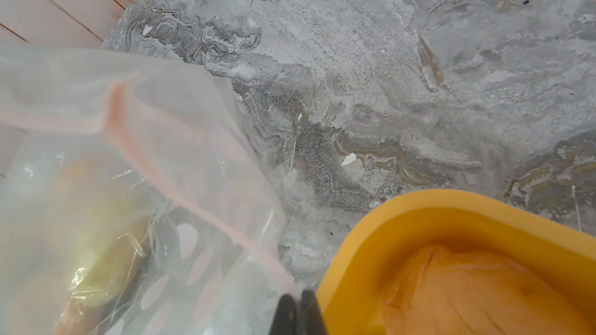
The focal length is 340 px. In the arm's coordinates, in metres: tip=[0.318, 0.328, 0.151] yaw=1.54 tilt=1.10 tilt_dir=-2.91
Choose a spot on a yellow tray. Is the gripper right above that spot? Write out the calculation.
Yellow tray: pixel (465, 211)
Where the gripper would land: (388, 331)
Gap right in the picture: about 0.047 m
Gap up in the picture: about 0.040 m
Picture right, in the arm's axes = (cos(yaw), sin(yaw)) = (cos(1.54), sin(1.54)) = (0.031, 1.000)
Picture up, in the arm's axes = (-sin(yaw), cos(yaw)) = (-1.000, 0.031)
Move = gap right * picture right + gap up * picture up = 0.047 * (0.031, 1.000) + 0.040 * (-1.000, 0.031) = (-0.039, 0.048) m
Target = tip + move = (0.318, 0.328) + (-0.039, 0.048) = (0.279, 0.376) m
Distance to move = sqrt((-0.039)^2 + 0.048^2) = 0.062 m
Lined up (within 0.02 m)? 0.062 >= 0.02, so no
